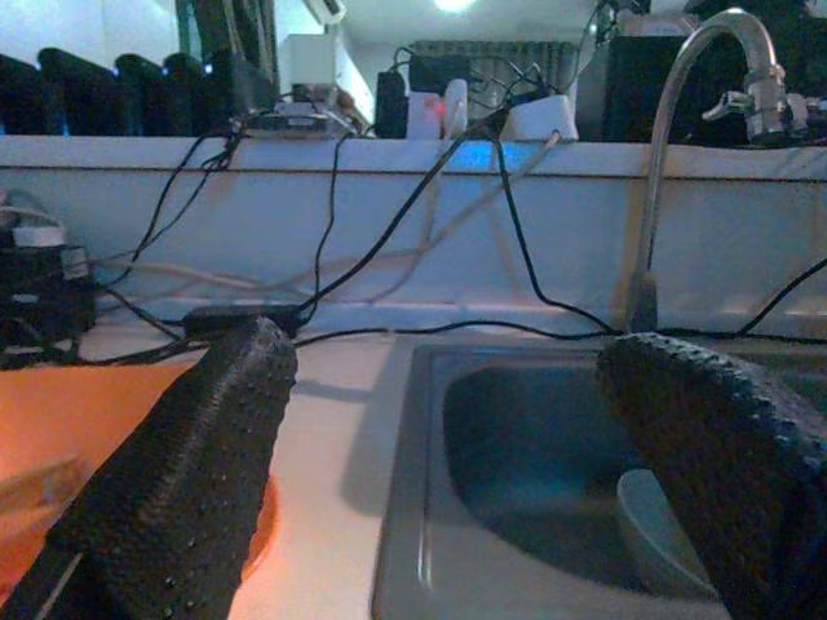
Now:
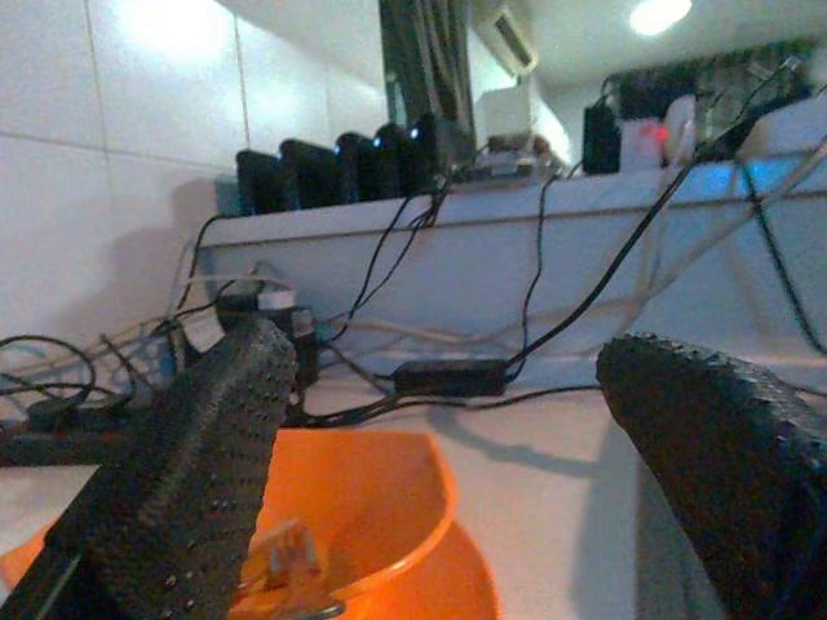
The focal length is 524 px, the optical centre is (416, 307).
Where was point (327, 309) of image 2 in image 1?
[105, 249]
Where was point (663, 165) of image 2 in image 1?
[440, 137]
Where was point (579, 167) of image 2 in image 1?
[372, 128]
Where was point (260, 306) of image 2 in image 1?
[17, 243]
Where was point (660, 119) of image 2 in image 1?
[440, 96]
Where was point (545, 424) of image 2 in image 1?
[332, 361]
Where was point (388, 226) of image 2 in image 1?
[178, 165]
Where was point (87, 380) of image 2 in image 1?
out of view
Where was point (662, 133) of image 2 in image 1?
[441, 108]
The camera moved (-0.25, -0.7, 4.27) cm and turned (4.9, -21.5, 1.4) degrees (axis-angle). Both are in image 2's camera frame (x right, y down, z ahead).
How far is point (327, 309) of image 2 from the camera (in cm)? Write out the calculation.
Same point in image 1: (105, 249)
Lens distortion: small
Corrected for the turn = (105, 249) rotated by (-4.9, 21.5, -1.4) degrees = (332, 303)
Parallax in y = 303 − 309 = -6 px, too small to triangulate
Depth by eye ≈ 71.5 cm
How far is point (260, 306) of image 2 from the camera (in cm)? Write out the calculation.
Same point in image 1: (17, 243)
Lens distortion: small
Corrected for the turn = (17, 243) rotated by (-4.9, 21.5, -1.4) degrees = (268, 302)
Parallax in x = 268 − 260 = 8 px, too small to triangulate
Depth by eye ≈ 66.0 cm
